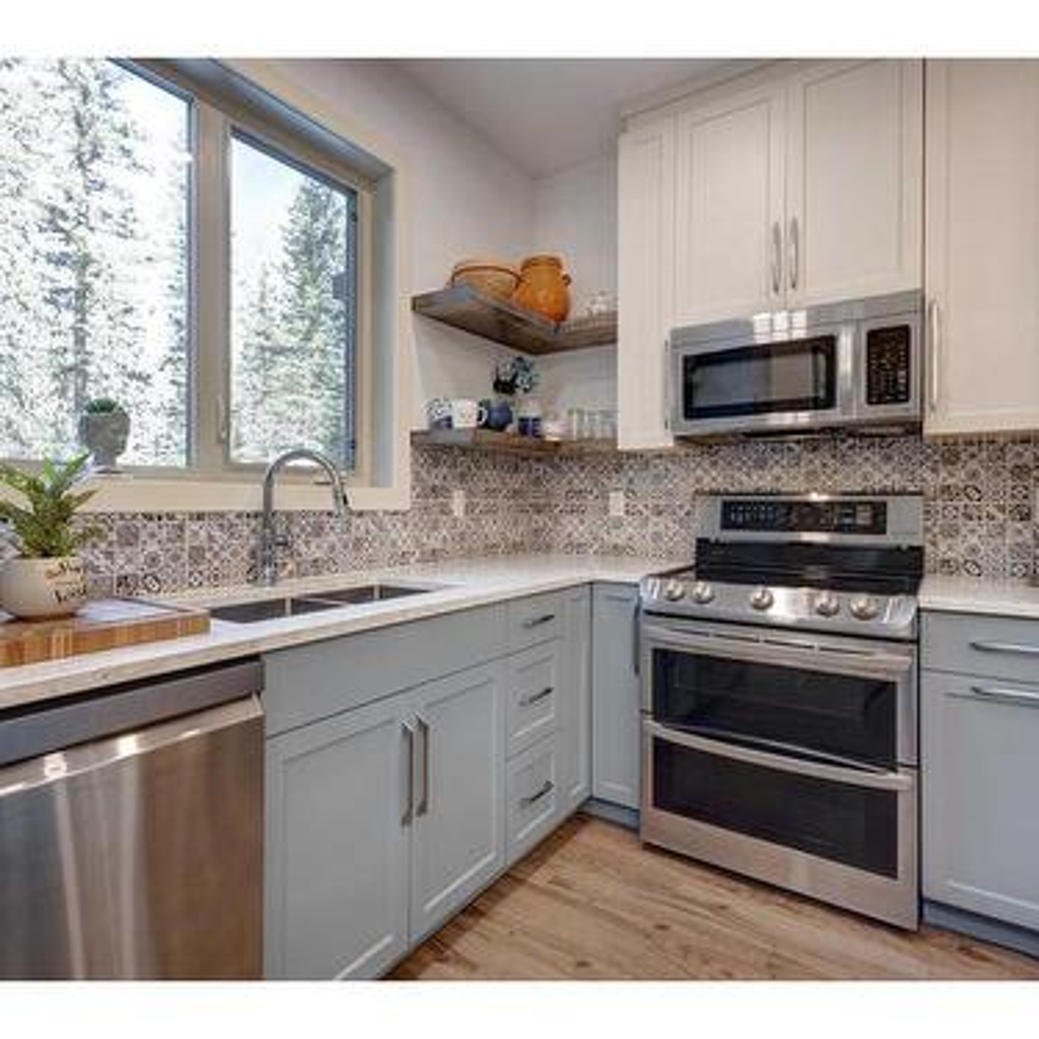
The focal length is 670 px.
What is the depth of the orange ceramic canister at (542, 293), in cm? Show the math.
Opposite edges: (549, 254), (549, 323)
Actual span ≈ 28.2 cm
Span in pixels = 323 - 254 = 69 px
Depth = focal length · actual span / span in pixels = 670 · 28.2 / 69 = 273.8 cm
